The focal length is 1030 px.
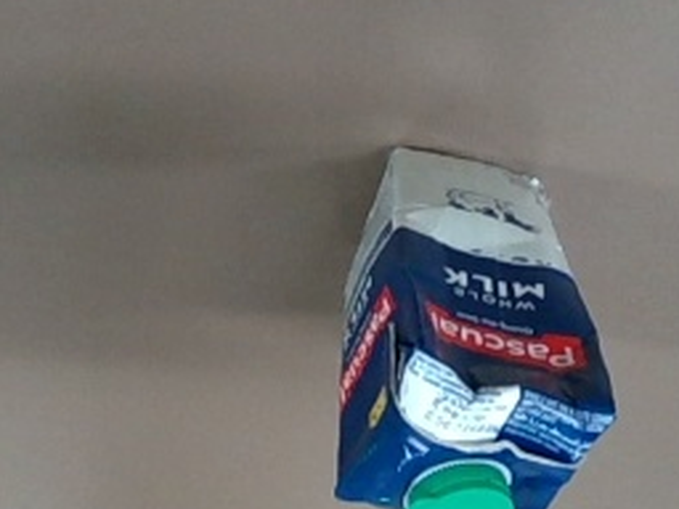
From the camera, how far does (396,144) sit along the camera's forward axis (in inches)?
18.91

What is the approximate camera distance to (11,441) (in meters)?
0.58

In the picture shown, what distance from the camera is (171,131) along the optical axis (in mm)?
487

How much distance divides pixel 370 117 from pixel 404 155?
0.080 ft

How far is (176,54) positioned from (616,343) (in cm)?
25.8

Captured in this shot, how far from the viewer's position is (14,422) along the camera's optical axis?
579mm

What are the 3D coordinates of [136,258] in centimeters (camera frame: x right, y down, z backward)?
(-10.3, 0.2, -52.2)

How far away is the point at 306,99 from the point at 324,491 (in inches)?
9.08

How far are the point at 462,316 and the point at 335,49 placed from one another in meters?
0.17

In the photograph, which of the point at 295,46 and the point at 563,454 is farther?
the point at 295,46

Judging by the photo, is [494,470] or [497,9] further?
[497,9]

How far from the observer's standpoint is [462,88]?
46.4 cm

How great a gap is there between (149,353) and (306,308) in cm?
9.1

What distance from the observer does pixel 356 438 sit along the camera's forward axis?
0.33m

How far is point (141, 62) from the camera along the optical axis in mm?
473

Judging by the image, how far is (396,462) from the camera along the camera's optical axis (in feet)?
1.02

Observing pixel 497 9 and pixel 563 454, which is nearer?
pixel 563 454

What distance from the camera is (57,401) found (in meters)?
0.57

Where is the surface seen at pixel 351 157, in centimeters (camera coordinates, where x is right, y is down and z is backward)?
(0.6, -4.6, -48.5)

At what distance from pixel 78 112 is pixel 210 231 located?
0.09 m

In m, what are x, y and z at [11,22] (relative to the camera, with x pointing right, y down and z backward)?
(-0.151, -0.107, -0.470)
